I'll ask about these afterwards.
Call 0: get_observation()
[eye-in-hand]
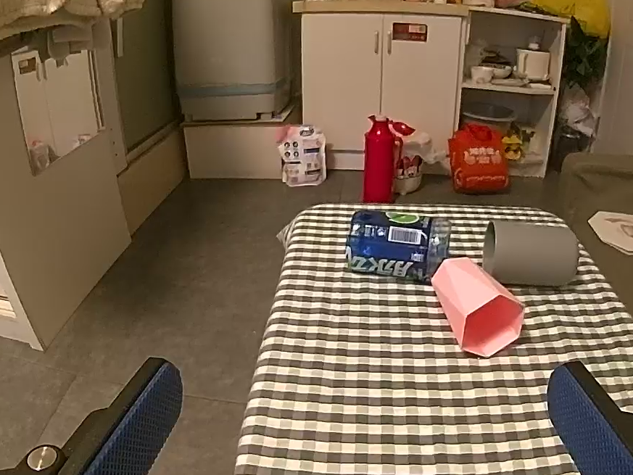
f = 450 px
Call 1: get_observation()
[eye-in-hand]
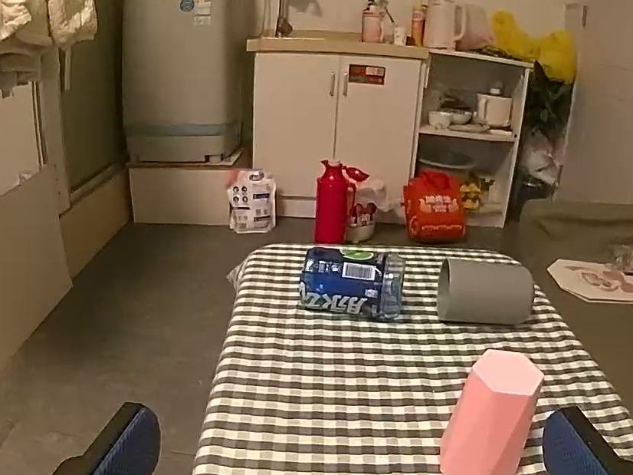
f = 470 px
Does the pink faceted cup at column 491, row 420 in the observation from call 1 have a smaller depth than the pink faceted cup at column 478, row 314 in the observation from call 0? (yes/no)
yes
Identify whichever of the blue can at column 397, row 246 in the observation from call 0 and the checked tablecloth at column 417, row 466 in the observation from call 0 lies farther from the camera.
the blue can
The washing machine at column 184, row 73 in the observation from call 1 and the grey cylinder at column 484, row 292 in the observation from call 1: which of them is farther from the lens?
the washing machine
